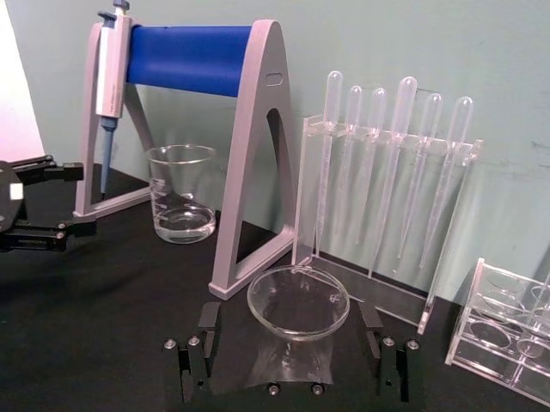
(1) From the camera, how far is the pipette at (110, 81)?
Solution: ~40.7 cm
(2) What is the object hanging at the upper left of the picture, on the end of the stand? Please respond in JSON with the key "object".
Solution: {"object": "pipette"}
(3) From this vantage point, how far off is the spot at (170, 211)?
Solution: ~44.7 cm
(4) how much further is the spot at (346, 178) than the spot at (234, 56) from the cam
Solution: ~6.5 cm
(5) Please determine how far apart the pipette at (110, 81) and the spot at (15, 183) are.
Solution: ~17.8 cm
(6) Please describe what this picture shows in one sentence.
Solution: The picture shows a laboratory-style arrangement with a pipette hanging on a stand, a beaker of clear liquid, a clear rack of plastic droppers, and a clear glass vessel near black gripper jaws.
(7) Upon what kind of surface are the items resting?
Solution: A black tabletop surface.
